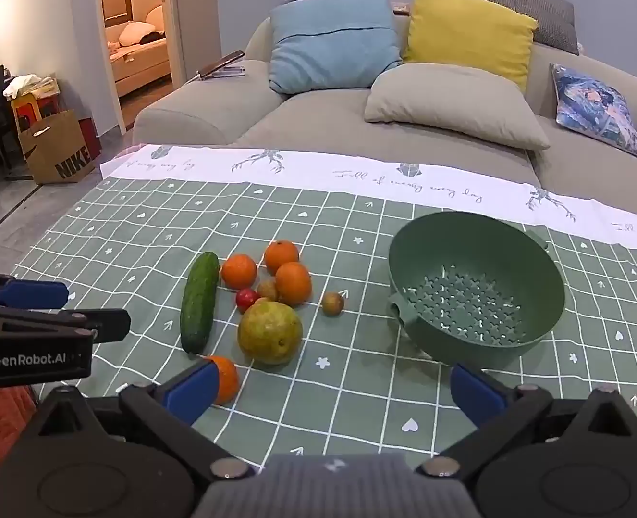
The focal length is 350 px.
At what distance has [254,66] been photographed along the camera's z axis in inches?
44.64

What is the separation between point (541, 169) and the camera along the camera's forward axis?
72.1 cm

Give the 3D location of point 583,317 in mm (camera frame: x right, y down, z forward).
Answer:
(348, 73, 376)

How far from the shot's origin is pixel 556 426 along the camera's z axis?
67 mm

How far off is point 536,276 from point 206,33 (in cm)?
298.2

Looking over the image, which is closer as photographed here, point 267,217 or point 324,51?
point 267,217

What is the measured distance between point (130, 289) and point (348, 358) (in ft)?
0.983

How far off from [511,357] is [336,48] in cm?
109.2

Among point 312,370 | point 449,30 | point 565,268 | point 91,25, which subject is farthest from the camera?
point 91,25

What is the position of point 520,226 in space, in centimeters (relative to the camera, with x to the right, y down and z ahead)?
(33.1, -5.8, 52.9)

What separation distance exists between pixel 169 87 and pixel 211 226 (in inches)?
137.34

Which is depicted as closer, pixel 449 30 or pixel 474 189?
pixel 474 189

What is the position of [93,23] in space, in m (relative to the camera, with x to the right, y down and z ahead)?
(-1.437, -1.503, 1.575)

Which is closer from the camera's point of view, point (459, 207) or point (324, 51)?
point (459, 207)

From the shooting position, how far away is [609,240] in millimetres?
498

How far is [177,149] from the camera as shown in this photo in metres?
0.790

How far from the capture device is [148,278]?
45.0cm

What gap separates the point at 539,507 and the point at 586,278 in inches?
21.18

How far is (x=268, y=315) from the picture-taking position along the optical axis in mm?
329

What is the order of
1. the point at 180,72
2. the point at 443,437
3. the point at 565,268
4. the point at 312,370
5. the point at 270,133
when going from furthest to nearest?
the point at 180,72 → the point at 270,133 → the point at 565,268 → the point at 312,370 → the point at 443,437

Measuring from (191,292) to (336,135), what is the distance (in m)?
0.545

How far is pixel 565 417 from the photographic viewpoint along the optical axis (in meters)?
0.066

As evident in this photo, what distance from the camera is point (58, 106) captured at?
1827 millimetres
